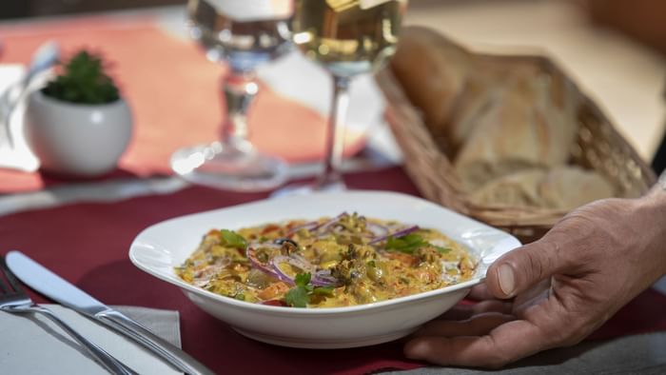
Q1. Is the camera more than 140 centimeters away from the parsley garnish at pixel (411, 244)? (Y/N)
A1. N

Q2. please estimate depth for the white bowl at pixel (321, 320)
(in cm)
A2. Estimated at 79.8 centimeters.

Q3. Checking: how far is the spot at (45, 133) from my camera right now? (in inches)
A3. Close to 43.0 inches.

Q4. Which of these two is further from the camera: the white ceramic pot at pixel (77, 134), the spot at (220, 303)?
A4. I'd go with the white ceramic pot at pixel (77, 134).

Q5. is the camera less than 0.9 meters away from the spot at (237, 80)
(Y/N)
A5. N

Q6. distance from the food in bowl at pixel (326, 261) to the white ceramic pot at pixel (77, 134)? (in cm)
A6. Around 31.6 centimeters.

